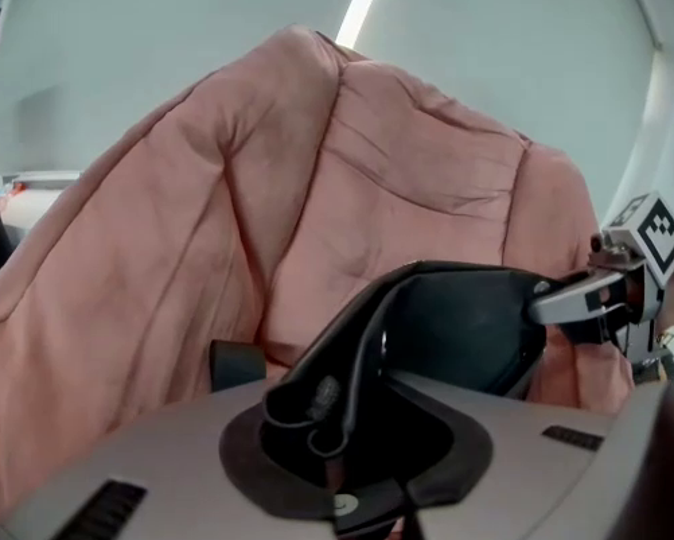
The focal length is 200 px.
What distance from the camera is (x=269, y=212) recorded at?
226 millimetres

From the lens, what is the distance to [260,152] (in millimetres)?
199

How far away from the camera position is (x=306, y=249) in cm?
27.1

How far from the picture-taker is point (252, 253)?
226 millimetres

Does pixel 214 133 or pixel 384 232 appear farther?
pixel 384 232

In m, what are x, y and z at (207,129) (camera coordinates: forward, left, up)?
(0.150, 0.120, 0.128)

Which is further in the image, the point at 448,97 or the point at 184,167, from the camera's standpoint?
the point at 448,97

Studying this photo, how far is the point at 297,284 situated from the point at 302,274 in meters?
0.015

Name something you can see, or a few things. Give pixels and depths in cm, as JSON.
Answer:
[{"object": "pink seat", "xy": [254, 195], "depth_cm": 20.8}]

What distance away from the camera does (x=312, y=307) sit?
26.3 centimetres

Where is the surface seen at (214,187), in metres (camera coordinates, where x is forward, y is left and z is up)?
(0.163, 0.111, 0.074)

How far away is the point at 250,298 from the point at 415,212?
0.266m

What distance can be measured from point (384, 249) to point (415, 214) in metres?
0.080

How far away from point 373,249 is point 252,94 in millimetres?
243

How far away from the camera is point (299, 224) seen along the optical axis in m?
0.273

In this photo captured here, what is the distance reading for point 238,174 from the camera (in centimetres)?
18.9

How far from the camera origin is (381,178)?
0.287m

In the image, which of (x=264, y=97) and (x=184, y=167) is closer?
(x=184, y=167)
